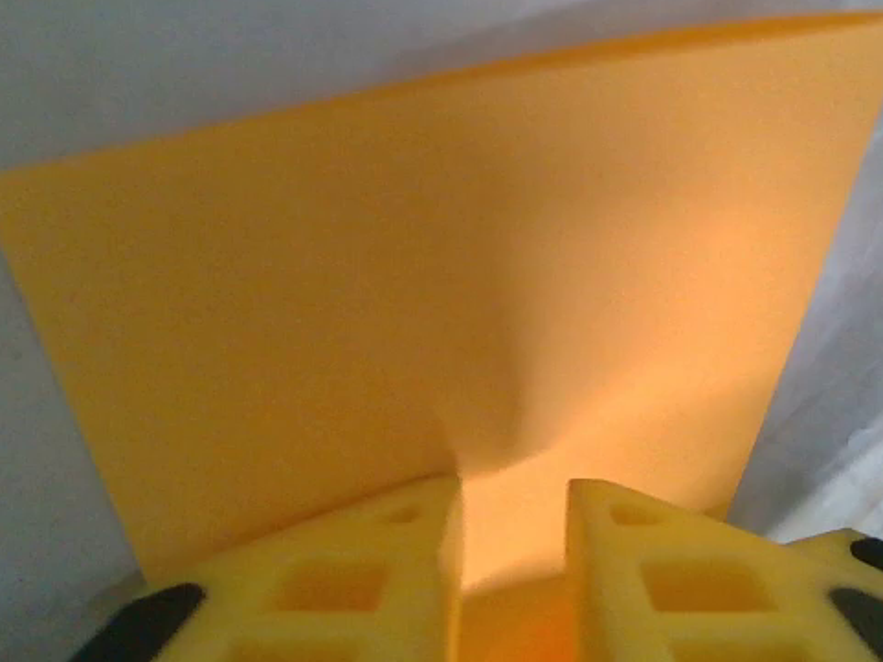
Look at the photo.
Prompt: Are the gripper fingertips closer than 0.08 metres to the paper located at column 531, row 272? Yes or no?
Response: yes

